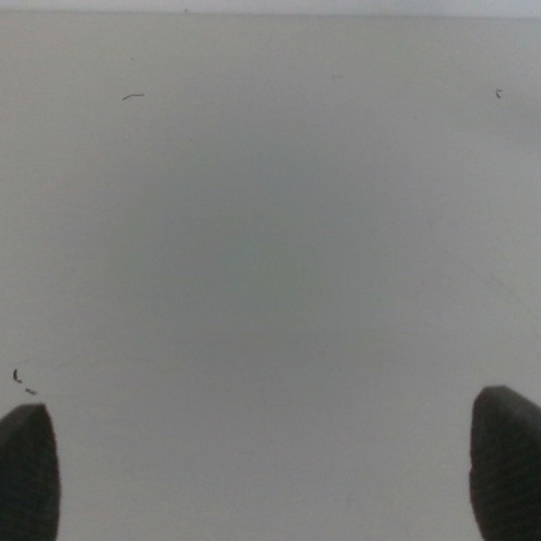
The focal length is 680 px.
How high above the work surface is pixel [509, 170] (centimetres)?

0.0 centimetres

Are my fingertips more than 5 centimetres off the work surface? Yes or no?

Yes

